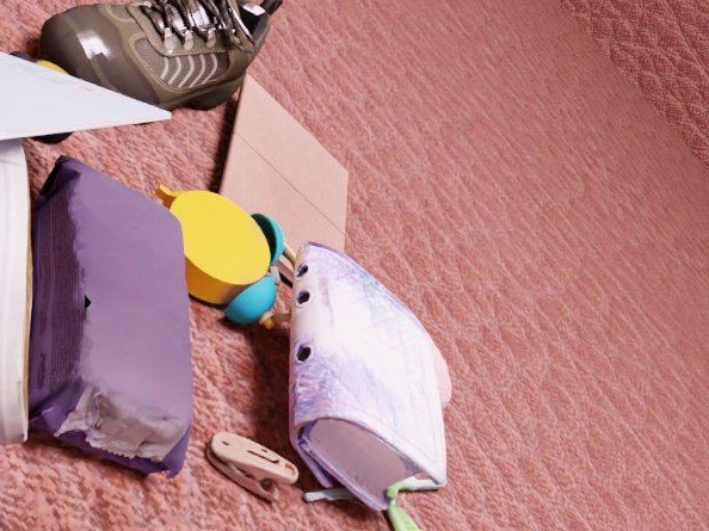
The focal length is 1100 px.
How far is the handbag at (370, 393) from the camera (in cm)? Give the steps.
Opposite edges: (373, 276), (365, 505)
Physical span ≈ 16.0 cm
Span in the image = √((373 - 365)² + (505 - 276)²) = 229 px
Depth = focal length × physical span / span in the image = 1100 × 16.0 / 229 = 76.9 cm
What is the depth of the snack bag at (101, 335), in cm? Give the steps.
Opposite edges: (116, 179), (110, 459)
Physical span ≈ 17.0 cm
Span in the image = √((116 - 110)² + (459 - 179)²) = 280 px
Depth = focal length × physical span / span in the image = 1100 × 17.0 / 280 = 66.8 cm
